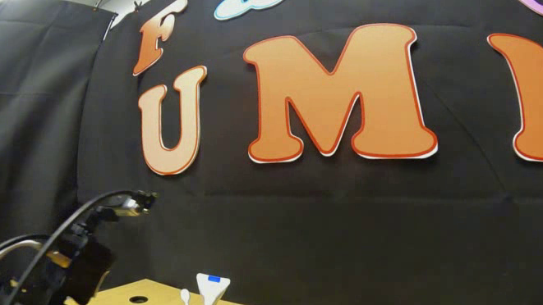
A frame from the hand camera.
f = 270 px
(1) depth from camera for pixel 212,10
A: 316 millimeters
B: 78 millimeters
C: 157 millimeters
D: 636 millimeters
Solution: D
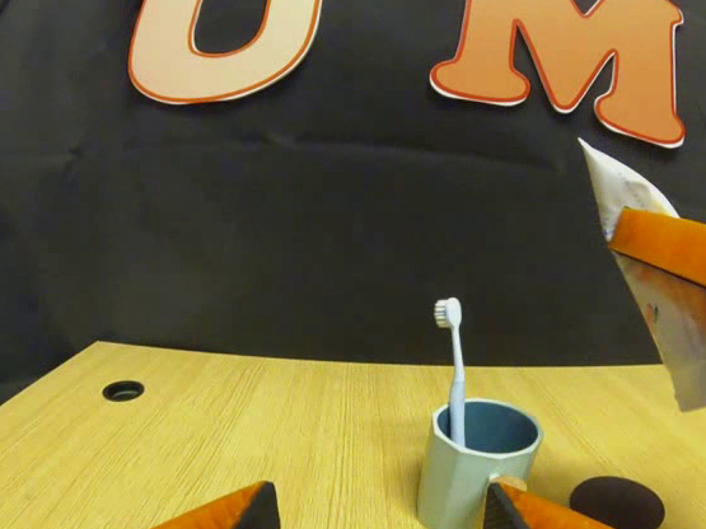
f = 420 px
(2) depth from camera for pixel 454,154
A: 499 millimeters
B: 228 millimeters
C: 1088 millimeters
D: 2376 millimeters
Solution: A
